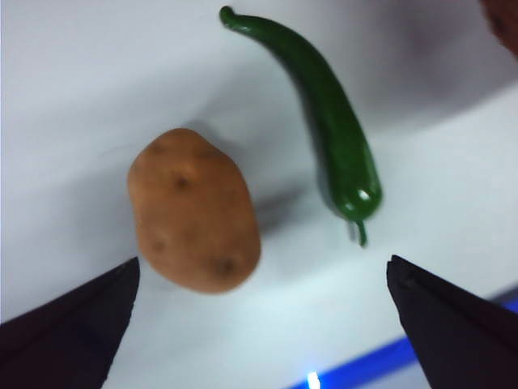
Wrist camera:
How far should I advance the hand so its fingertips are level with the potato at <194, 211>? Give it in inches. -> around 1.6 in
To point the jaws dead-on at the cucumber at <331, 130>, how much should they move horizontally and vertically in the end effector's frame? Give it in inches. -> right 1.6 in / up 1.2 in
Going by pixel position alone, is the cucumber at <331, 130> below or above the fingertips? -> above
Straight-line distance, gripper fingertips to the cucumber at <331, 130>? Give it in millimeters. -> around 118 mm
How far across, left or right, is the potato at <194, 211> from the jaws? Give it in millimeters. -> left 33 mm
